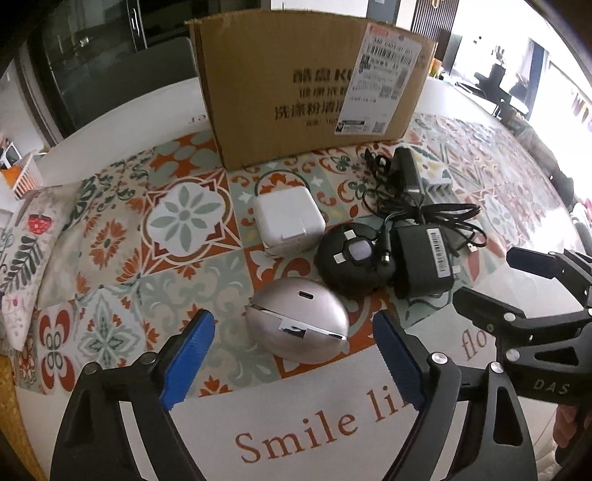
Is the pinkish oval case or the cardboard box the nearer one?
The pinkish oval case, I think.

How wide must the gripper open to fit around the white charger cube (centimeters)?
Approximately 4 centimeters.

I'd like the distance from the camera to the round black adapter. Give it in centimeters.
Roughly 14 centimeters from the viewpoint.

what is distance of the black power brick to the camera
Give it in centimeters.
Estimated at 14 centimeters.

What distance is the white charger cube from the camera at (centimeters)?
16 centimeters, roughly.

